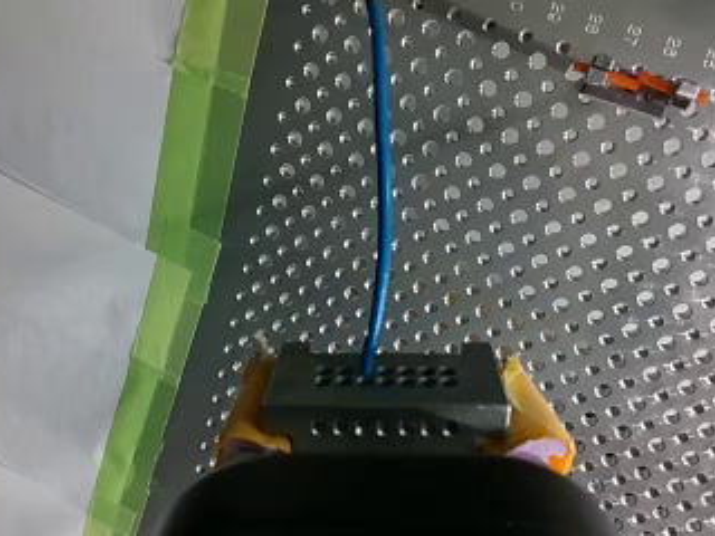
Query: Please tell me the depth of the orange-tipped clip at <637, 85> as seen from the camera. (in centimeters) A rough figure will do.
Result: 34 centimeters
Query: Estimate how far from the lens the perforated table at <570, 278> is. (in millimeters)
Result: 380 millimeters
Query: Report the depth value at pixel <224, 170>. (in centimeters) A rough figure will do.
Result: 42 centimeters
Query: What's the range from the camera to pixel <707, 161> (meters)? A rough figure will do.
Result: 0.34 meters
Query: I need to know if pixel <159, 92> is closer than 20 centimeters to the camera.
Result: No
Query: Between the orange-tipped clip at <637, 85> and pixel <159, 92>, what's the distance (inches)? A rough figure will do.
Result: 11 inches
